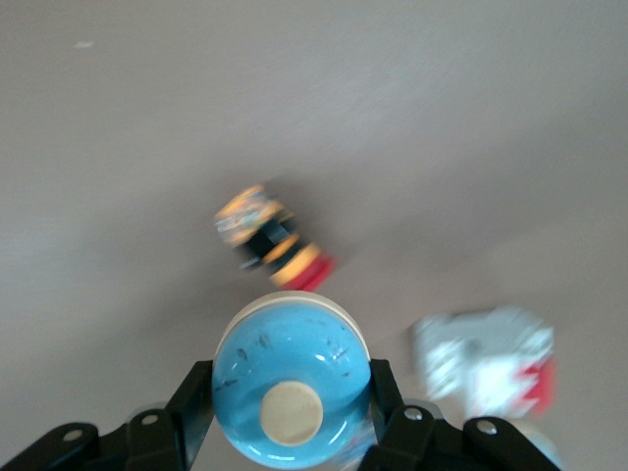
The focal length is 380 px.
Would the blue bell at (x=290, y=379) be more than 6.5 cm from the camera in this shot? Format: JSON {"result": true}
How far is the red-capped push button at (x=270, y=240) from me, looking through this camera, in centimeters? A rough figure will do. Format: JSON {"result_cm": 24}
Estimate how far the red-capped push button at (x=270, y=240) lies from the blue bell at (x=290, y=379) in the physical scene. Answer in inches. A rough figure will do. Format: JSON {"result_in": 5}
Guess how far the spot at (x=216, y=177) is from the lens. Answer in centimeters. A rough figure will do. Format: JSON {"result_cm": 26}
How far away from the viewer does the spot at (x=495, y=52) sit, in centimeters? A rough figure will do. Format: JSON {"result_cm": 24}
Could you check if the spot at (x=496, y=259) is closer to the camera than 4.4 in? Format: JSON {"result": false}
